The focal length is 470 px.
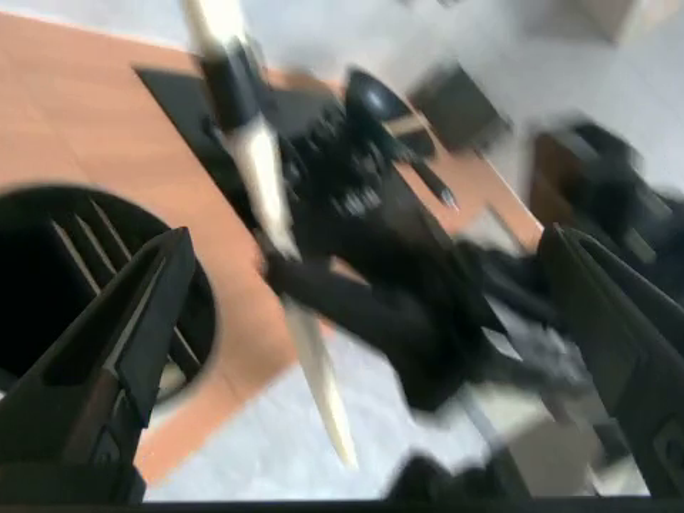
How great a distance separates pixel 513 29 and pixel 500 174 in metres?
0.576

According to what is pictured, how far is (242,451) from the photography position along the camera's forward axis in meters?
1.369

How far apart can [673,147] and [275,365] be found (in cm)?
190.5

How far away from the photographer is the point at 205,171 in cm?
71.3

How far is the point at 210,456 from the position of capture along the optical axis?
129.2 cm

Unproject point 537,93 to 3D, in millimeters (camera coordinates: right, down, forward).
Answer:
(826, -688, 1951)

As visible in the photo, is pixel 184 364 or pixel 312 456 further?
pixel 312 456

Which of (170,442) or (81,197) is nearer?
(81,197)

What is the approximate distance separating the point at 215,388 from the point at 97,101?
1.390ft

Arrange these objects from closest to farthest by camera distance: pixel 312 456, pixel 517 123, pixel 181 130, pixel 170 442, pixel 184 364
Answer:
pixel 184 364 < pixel 170 442 < pixel 181 130 < pixel 312 456 < pixel 517 123

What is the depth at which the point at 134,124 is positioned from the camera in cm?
65.3

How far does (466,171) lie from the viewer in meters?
1.738

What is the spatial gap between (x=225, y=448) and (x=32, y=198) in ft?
4.171

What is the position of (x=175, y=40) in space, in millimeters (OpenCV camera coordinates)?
(-310, -405, 862)

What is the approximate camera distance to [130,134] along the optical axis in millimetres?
633

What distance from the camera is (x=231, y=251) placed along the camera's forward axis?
2.134ft

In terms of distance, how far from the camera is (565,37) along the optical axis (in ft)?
6.118

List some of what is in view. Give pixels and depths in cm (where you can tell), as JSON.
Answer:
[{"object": "spoon", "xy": [254, 170]}, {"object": "holder", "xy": [50, 308], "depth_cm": 22.0}, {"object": "black tray", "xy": [372, 97]}]
